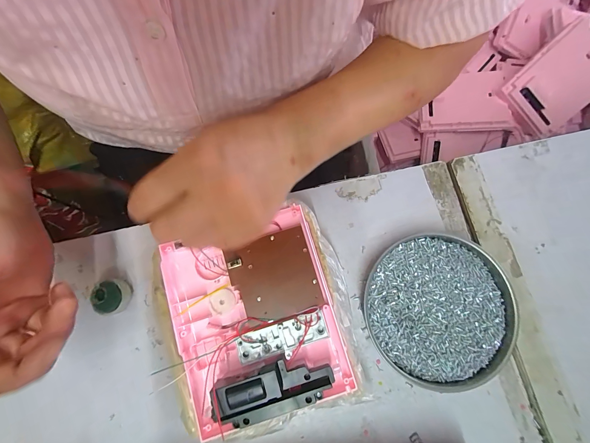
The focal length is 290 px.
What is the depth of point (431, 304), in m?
0.264
